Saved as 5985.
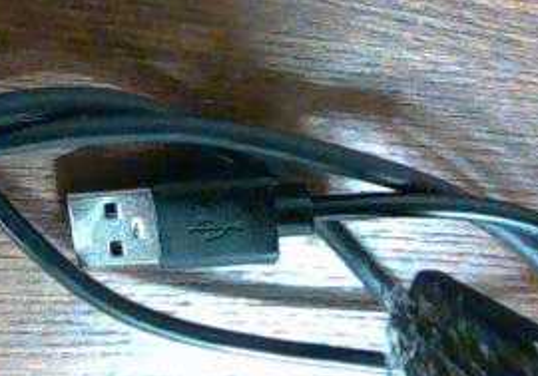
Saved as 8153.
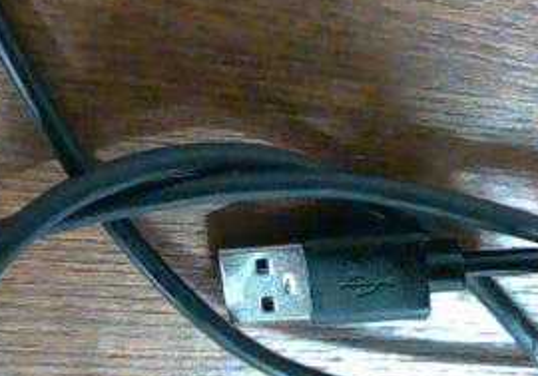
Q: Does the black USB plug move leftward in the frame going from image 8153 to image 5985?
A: Yes.
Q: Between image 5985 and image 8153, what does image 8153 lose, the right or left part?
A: Right.
